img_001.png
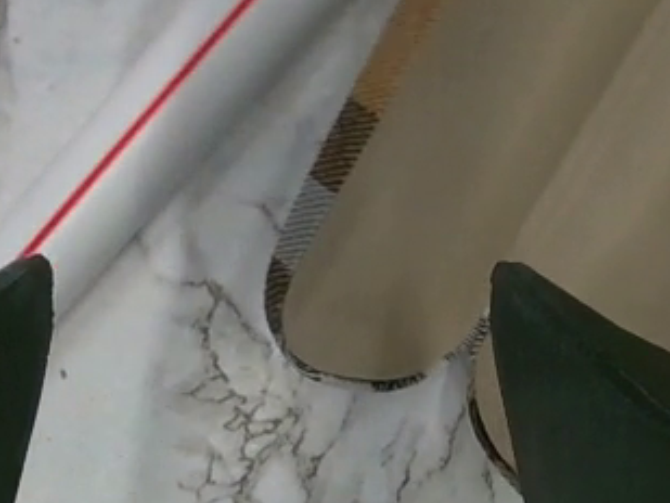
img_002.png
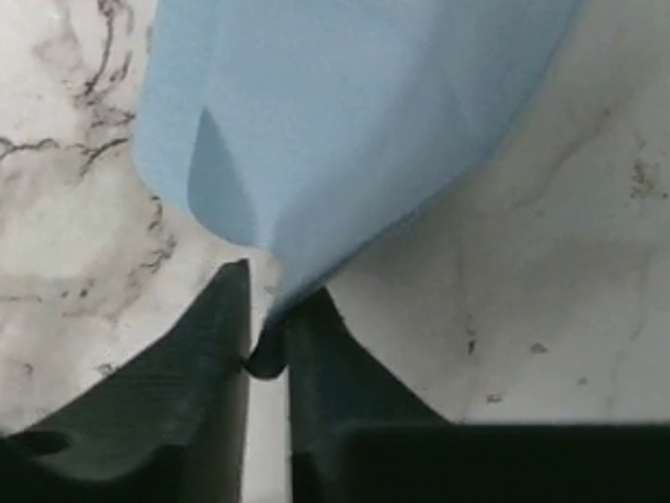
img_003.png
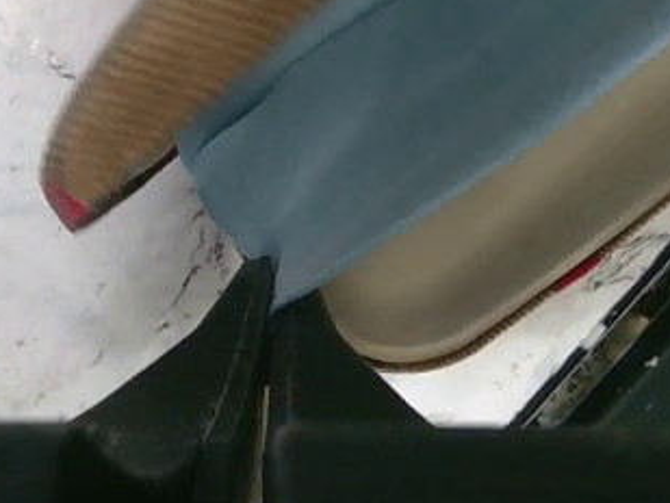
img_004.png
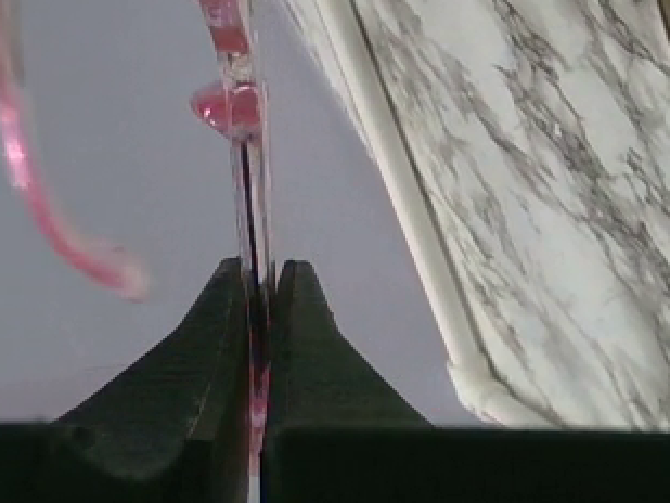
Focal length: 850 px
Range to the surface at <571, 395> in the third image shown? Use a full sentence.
Relative to the camera, the surface at <571, 395> in the third image shown sits at a depth of 216 millimetres.

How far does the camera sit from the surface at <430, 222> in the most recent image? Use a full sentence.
The depth of the surface at <430, 222> in the most recent image is 682 millimetres.

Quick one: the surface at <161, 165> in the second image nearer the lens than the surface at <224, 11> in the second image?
No.

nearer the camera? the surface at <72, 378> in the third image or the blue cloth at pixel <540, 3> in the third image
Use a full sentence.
When the surface at <72, 378> in the third image and the blue cloth at pixel <540, 3> in the third image are compared by distance to the camera, the closer is the blue cloth at pixel <540, 3> in the third image.

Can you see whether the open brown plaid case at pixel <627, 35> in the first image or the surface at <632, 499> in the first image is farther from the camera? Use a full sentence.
In terms of distance to the camera, between the open brown plaid case at pixel <627, 35> in the first image and the surface at <632, 499> in the first image the larger belongs to the open brown plaid case at pixel <627, 35> in the first image.

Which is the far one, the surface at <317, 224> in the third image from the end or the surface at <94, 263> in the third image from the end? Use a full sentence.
For the surface at <317, 224> in the third image from the end versus the surface at <94, 263> in the third image from the end, the deeper object is the surface at <94, 263> in the third image from the end.

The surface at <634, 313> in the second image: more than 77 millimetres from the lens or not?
Yes.

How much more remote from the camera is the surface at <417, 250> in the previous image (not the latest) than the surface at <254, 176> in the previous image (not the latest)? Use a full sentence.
The depth of the surface at <417, 250> in the previous image (not the latest) exceeds that of the surface at <254, 176> in the previous image (not the latest) by 23 millimetres.

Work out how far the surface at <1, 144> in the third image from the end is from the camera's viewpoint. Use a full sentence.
The camera sees the surface at <1, 144> in the third image from the end at a depth of 174 millimetres.

